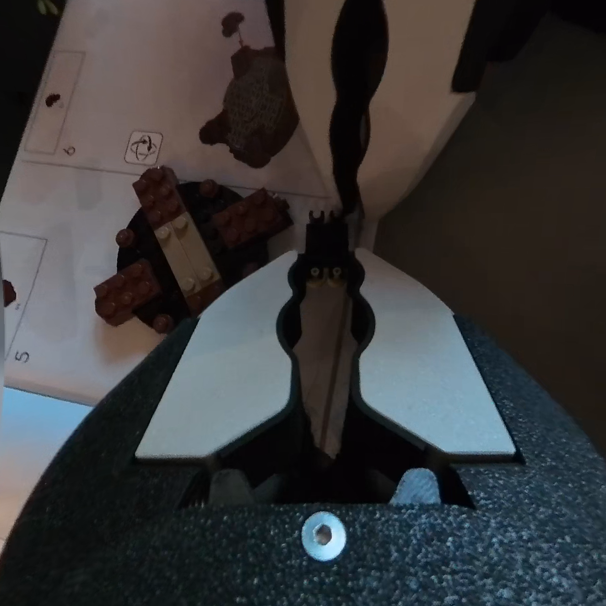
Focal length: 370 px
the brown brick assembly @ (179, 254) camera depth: 0.15 m
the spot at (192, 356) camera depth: 0.09 m
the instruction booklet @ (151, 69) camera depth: 0.17 m
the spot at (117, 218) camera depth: 0.17 m
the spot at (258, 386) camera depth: 0.08 m
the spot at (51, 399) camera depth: 0.16 m
